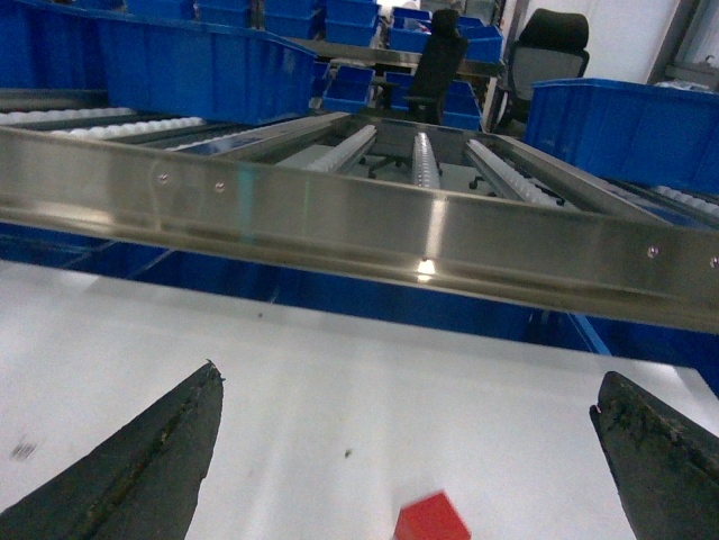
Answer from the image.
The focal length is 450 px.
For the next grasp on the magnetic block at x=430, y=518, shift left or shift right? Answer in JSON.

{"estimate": "right"}

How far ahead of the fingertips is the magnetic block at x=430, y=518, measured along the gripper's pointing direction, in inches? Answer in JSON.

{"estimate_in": 4.0}

